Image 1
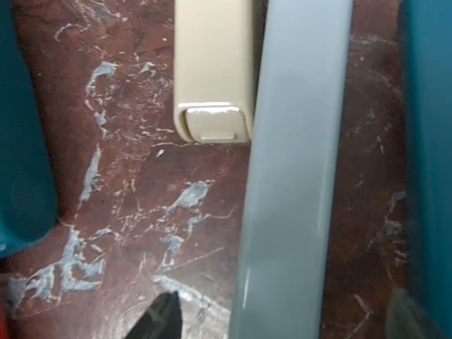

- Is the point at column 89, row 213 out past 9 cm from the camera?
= Yes
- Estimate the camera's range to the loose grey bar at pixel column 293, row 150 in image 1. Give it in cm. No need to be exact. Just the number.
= 11
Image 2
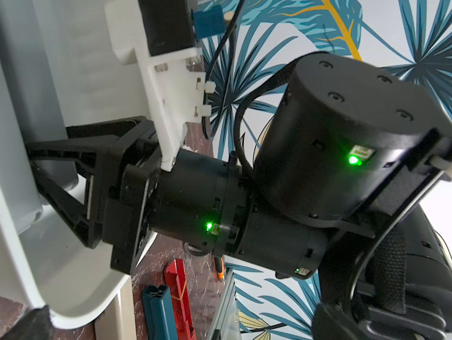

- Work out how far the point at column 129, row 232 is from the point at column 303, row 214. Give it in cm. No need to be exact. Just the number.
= 9
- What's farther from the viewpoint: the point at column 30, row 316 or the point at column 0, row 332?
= point at column 0, row 332
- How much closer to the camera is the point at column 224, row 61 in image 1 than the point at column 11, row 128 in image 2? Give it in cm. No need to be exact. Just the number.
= 2
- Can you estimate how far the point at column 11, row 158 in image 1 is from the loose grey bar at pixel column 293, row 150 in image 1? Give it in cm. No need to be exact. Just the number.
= 11
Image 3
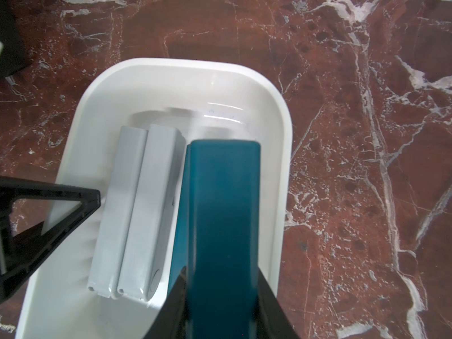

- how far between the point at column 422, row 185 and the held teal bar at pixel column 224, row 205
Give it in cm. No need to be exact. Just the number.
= 24
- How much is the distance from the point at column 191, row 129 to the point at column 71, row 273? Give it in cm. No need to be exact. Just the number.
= 16
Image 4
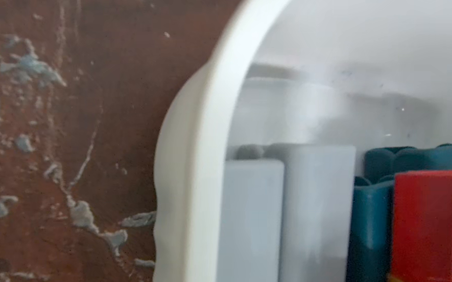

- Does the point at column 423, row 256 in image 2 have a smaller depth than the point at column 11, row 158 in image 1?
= No
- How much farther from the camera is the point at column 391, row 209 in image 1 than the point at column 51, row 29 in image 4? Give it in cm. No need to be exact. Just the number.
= 3
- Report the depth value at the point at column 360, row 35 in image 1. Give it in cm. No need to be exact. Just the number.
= 13
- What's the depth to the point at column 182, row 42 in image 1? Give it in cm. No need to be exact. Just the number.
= 12
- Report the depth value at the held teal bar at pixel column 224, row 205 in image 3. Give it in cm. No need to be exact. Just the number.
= 7
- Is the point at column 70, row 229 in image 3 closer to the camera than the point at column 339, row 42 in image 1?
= No
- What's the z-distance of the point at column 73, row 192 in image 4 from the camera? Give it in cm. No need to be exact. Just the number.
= 11
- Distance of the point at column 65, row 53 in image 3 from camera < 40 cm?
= Yes
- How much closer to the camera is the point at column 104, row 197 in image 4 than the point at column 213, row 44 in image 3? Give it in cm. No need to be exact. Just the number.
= 11
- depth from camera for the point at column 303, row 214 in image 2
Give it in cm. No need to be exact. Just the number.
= 15
